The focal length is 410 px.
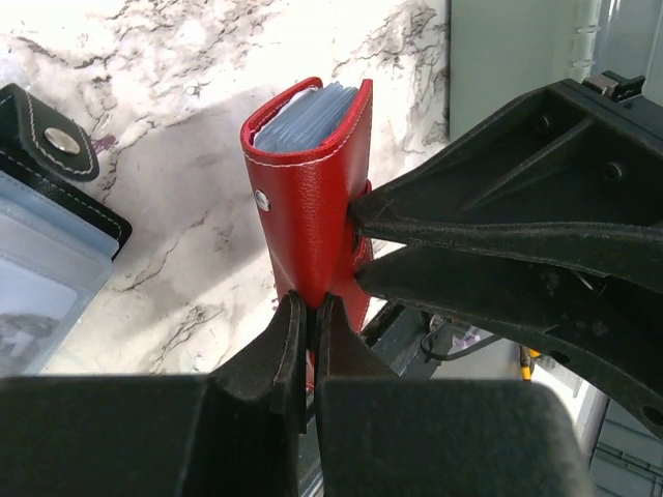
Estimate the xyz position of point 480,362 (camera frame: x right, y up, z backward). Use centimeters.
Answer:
(22.0, -16.6, -61.4)

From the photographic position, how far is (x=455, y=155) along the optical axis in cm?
14.2

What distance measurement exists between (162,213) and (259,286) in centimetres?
7.5

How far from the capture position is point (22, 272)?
0.438 feet

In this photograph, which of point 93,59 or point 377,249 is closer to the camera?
point 93,59

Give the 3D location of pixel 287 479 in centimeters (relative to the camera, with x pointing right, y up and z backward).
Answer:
(-0.9, -4.1, -7.3)

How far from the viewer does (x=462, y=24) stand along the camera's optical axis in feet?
1.070

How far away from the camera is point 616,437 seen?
212.4cm

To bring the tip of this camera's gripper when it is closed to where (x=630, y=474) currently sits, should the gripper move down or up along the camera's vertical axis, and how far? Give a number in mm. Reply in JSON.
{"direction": "down", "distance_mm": 1070}

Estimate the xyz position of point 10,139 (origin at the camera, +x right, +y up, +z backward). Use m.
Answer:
(-0.109, 0.038, -0.135)

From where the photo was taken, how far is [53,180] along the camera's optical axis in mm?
144

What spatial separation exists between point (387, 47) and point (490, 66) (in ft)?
0.312

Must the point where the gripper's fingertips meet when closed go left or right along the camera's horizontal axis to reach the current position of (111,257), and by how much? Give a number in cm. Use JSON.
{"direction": "left", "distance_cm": 8.2}

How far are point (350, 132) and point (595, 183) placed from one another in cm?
8.1

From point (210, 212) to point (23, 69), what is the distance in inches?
3.56

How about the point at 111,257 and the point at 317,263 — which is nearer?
the point at 317,263

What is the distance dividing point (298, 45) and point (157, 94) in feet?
0.292

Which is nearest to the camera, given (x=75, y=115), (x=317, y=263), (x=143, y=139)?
(x=317, y=263)

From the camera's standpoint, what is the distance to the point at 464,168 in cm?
14.1

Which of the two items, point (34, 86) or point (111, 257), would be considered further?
point (111, 257)

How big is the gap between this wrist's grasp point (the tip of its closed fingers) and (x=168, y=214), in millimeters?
87

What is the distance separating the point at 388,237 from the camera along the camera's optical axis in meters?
0.134

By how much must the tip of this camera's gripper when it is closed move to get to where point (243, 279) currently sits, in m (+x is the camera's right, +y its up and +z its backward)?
(-0.045, 0.004, -0.080)

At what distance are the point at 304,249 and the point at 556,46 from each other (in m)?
0.266

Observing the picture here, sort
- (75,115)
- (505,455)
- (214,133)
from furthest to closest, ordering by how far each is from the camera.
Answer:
(214,133) > (75,115) > (505,455)

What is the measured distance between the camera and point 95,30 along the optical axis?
14.8 cm

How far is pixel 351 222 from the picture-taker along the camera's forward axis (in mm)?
139
